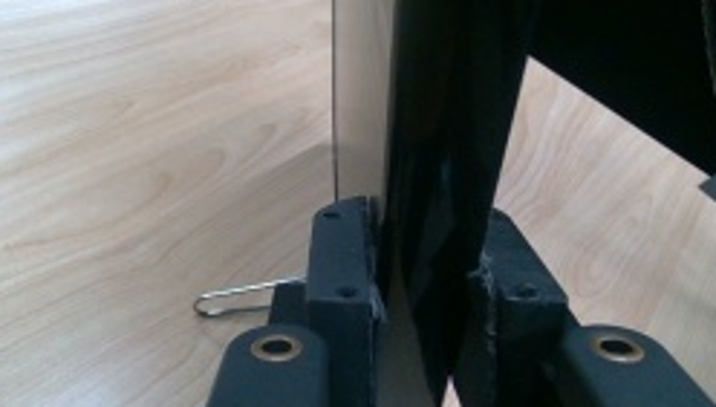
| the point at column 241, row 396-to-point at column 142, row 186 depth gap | 11.0 inches. |
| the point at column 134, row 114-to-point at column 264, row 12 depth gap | 5.7 inches. |
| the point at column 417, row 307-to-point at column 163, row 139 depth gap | 11.4 inches. |
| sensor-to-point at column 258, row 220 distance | 14.0 inches. |
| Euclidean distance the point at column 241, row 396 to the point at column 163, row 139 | 13.2 inches. |
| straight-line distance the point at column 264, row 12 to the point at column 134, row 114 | 7.4 inches. |
